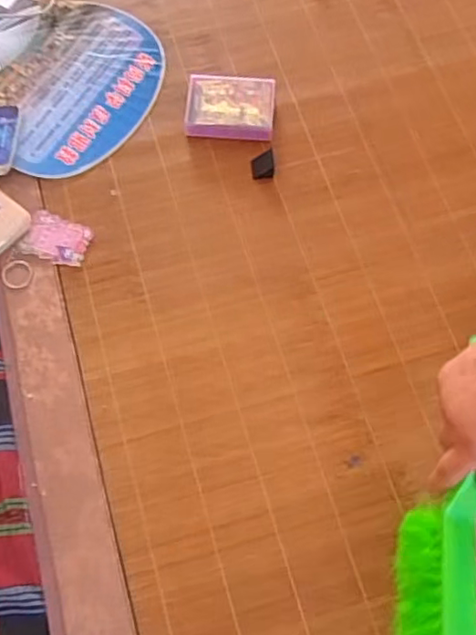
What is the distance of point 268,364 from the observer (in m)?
0.549

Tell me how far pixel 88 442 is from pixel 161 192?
0.896 ft

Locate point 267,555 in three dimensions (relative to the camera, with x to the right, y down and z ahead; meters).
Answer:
(0.025, 0.205, 0.492)

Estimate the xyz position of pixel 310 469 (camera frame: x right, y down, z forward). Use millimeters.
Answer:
(65, 137, 517)

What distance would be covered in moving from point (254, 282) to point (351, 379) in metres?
0.135

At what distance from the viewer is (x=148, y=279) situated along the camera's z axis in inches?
22.73

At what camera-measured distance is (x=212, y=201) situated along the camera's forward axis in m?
0.610

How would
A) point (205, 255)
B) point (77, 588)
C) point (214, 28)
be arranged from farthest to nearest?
point (214, 28)
point (205, 255)
point (77, 588)

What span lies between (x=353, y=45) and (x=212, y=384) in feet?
1.440

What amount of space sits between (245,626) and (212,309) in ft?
0.925

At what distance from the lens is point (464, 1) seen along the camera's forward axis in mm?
696

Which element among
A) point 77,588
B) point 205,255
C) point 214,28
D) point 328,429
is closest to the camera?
point 77,588

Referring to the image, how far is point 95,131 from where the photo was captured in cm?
62.9

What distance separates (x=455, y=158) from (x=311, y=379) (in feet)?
0.964

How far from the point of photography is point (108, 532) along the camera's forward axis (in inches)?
19.40

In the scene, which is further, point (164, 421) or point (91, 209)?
point (91, 209)

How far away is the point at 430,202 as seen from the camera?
23.87 inches

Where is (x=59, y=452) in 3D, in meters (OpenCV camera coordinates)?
(-0.161, 0.122, 0.513)

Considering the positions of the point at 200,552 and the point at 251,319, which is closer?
the point at 200,552

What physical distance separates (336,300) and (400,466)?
168mm

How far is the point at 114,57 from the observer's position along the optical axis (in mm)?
656

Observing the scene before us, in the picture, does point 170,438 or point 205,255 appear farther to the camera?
point 205,255

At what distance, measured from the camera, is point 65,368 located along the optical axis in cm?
54.1
